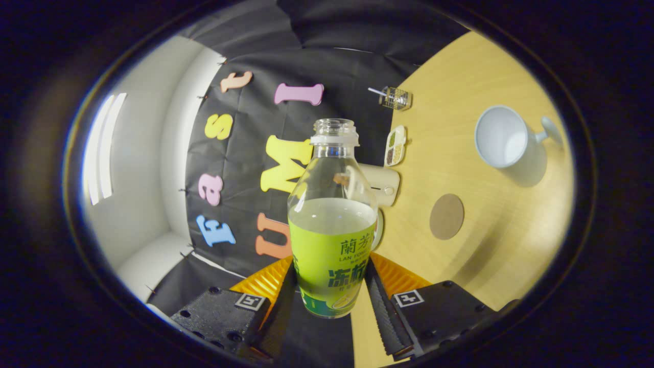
<question>How far back from the lens is the round coaster at pixel (x=446, y=216)?</question>
<answer>Close to 28.4cm.</answer>
<question>How do the spot at (x=275, y=170) and the spot at (x=460, y=203) compare, which is closer to the camera?</question>
<answer>The spot at (x=460, y=203).</answer>
<question>how much deeper in the frame is the spot at (x=404, y=79) than the spot at (x=456, y=109)</question>
<answer>Looks like 41.6cm.</answer>
